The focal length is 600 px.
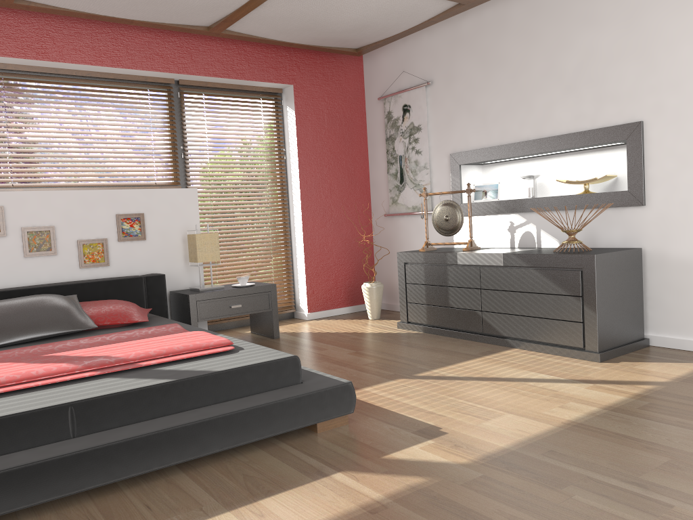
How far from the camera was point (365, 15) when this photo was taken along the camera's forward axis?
4286 millimetres

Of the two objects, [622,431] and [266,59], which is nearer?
[622,431]

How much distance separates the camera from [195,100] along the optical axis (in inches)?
198

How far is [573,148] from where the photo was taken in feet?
13.3

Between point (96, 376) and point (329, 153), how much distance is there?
11.6 feet

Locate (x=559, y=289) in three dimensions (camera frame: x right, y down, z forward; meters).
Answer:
(1.26, 0.17, 3.56)

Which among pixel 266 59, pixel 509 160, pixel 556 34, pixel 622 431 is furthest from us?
pixel 266 59

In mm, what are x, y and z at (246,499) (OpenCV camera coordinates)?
(-322, 772, 1936)

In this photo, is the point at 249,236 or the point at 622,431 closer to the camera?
the point at 622,431

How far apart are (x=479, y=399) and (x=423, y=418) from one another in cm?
36

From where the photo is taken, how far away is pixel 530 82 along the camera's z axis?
425cm

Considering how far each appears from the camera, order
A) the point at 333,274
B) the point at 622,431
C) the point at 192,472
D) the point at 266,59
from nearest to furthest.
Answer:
the point at 192,472 < the point at 622,431 < the point at 266,59 < the point at 333,274

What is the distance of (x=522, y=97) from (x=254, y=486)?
3.38m

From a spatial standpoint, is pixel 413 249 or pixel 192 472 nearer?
pixel 192 472

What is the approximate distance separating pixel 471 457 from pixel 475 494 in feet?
0.96

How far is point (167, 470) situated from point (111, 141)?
10.3 feet

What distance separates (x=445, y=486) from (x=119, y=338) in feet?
6.25

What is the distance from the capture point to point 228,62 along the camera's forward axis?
16.2 feet

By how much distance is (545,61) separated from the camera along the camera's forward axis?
4.14 meters

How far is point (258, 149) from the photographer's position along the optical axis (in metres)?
5.39

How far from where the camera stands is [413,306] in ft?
15.2

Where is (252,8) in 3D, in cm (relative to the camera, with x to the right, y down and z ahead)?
(-65, -172, 411)

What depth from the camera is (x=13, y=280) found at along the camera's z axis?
398 cm
